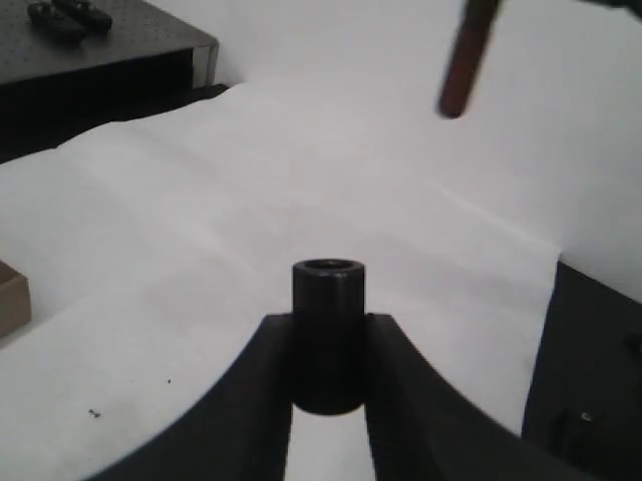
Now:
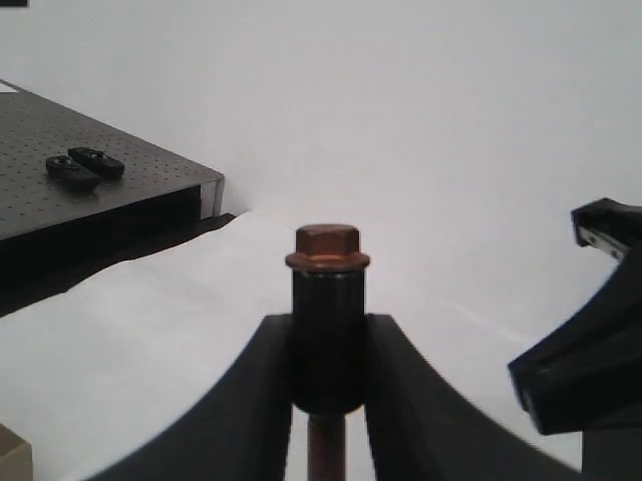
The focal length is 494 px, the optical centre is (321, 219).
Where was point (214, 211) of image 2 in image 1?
[207, 80]
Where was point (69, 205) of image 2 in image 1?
[54, 58]
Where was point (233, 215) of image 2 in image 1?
[226, 86]
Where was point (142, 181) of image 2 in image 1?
[131, 39]
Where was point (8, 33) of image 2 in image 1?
out of view
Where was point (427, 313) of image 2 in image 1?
[416, 195]
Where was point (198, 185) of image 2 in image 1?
[190, 49]
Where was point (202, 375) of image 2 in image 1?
[192, 234]
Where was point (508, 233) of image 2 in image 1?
[507, 119]
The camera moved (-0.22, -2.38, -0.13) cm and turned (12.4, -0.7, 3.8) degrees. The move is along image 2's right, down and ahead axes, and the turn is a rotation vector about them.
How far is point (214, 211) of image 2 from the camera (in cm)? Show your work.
In image 1: (207, 80)
Lens distortion: small
Corrected for the turn = (207, 80) rotated by (-12.4, 0.7, -3.8) degrees = (212, 198)
Shift in y = 198 - 211 = -13 px
Pixels from centre = 198 - 219 = -21 px
Depth = (focal length · move down - pixels from centre · move ahead) / shift = (494 · (-2.38) - (-21) · (-0.13)) / (-13) = (-1175.72 - 2.73) / (-13) = -1178.45 / (-13) = 90.7 cm
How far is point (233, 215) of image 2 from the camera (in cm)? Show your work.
In image 1: (226, 86)
Lens distortion: small
Corrected for the turn = (226, 86) rotated by (-12.4, 0.7, -3.8) degrees = (230, 202)
Shift in y = 202 - 215 = -13 px
Pixels from centre = 202 - 219 = -17 px
Depth = (focal length · move down - pixels from centre · move ahead) / shift = (494 · (-2.38) - (-17) · (-0.13)) / (-13) = (-1175.72 - 2.21) / (-13) = -1177.93 / (-13) = 90.6 cm
